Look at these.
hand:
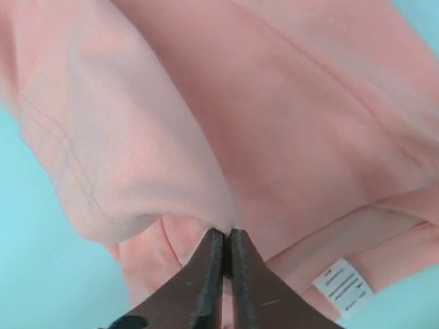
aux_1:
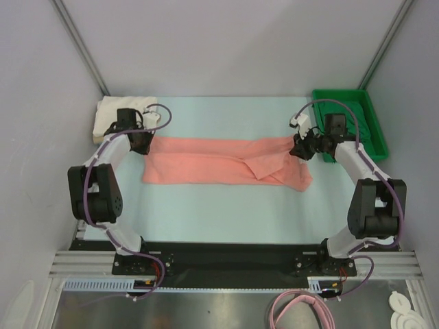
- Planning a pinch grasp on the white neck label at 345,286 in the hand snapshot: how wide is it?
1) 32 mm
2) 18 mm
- 1)
